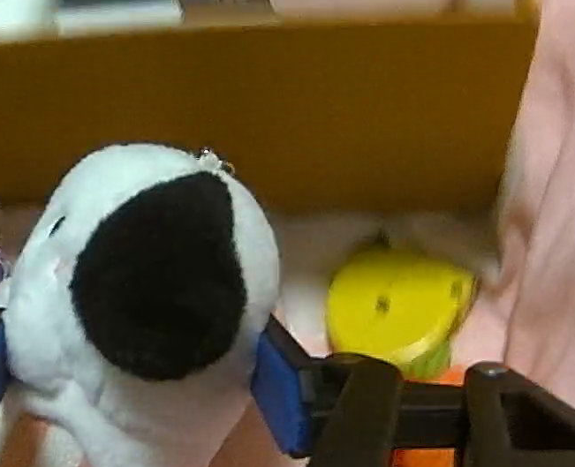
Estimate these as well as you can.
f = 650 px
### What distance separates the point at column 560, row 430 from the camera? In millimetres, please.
That's 80 mm.

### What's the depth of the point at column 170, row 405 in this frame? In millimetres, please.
Estimated at 123 mm.

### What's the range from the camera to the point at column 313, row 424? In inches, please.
I'd estimate 4.0 in.

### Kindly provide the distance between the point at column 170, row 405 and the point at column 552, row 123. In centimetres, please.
It comes to 19.0 cm.

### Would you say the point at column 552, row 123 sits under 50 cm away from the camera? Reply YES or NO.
YES

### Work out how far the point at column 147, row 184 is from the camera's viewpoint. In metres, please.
Depth: 0.125 m.

